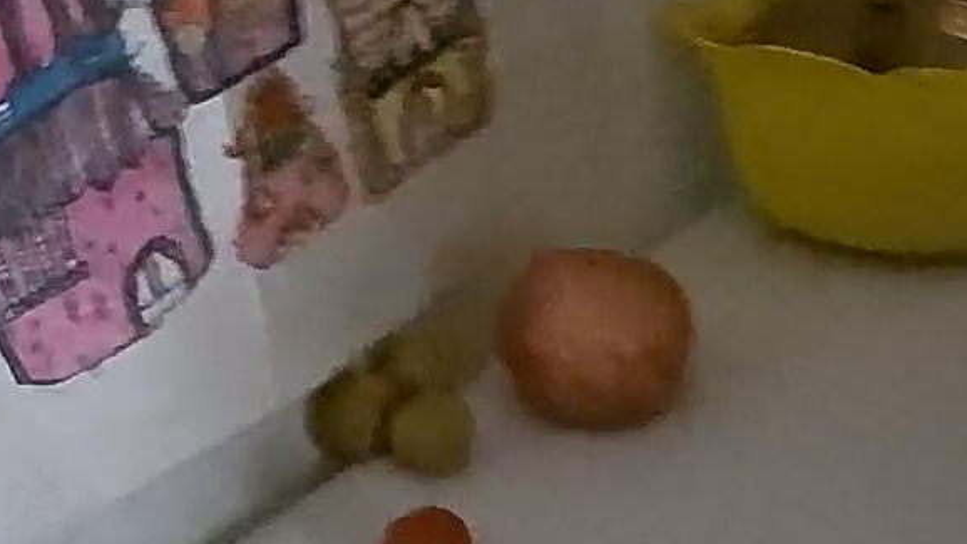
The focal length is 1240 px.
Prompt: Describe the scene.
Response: Several rounded objects sit on a pale surface beside a white wall or panel with colorful drawings on it. There is a large pinkish-orange one, a cluster of small olive-green ones and part of a small orange-red one. A yellow container is partly visible at the top right.

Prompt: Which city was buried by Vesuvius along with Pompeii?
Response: Herculaneum was also buried by the eruption of Vesuvius in 79 AD.

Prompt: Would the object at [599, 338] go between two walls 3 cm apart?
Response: No.

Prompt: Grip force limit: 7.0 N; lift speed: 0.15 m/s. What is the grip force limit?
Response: The grip force limit is 7.0 N.

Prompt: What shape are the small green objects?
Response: Round, like balls

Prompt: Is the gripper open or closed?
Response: Can't tell; no gripper visible

